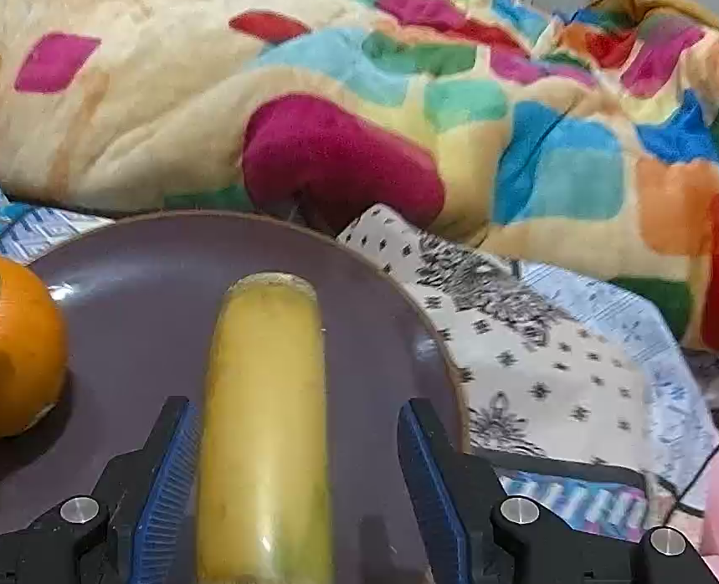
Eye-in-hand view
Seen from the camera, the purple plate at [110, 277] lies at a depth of 0.198 m.
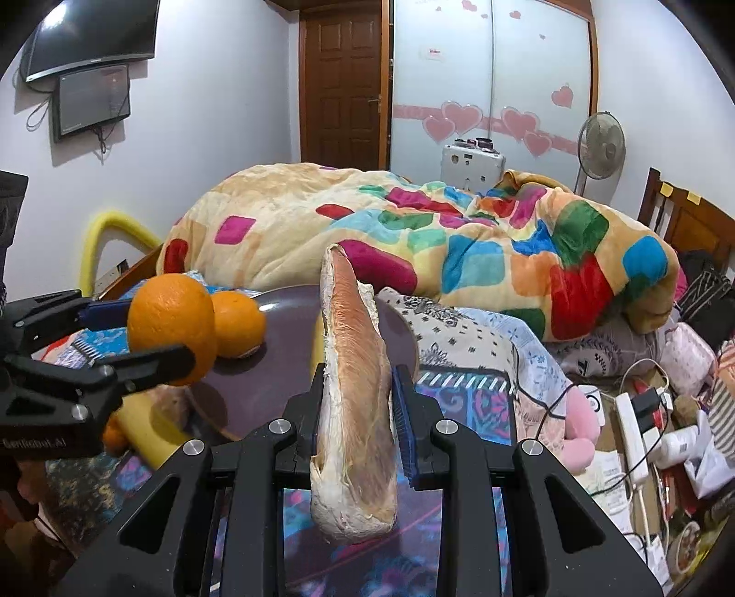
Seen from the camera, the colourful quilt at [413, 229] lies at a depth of 0.582 m.
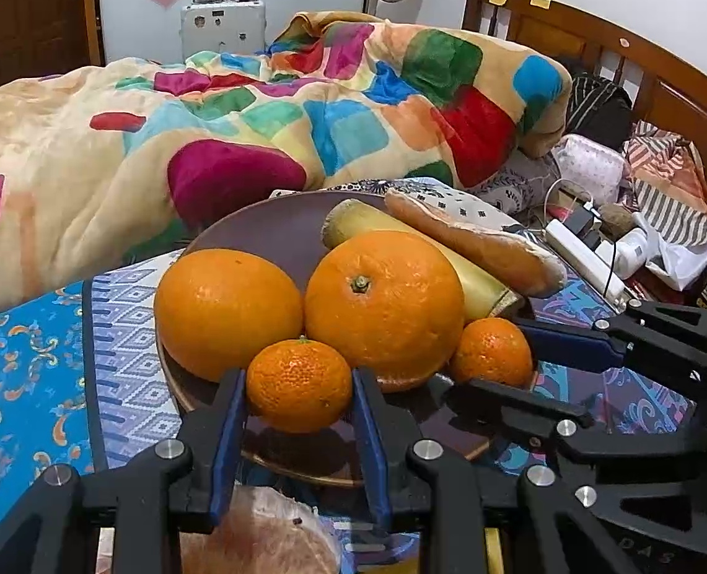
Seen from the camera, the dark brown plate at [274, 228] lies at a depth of 0.232 m.
